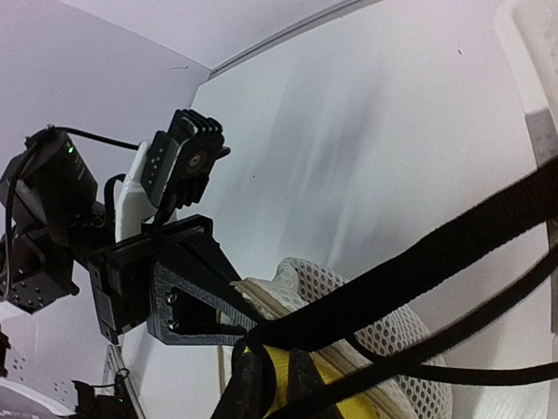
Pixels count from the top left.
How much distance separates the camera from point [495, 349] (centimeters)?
14.0
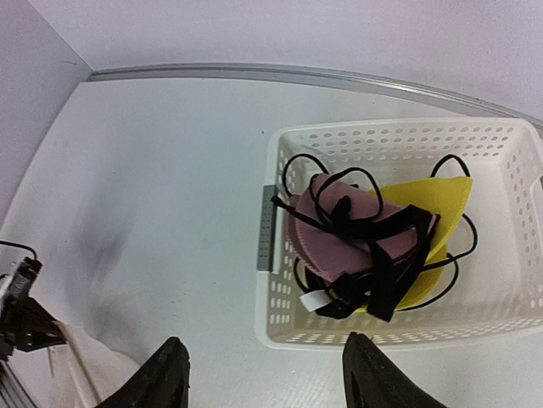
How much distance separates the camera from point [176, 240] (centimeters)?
37.3
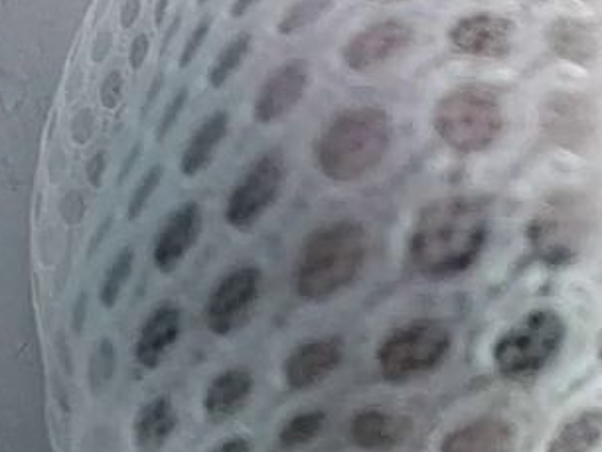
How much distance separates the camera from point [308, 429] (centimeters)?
5.4
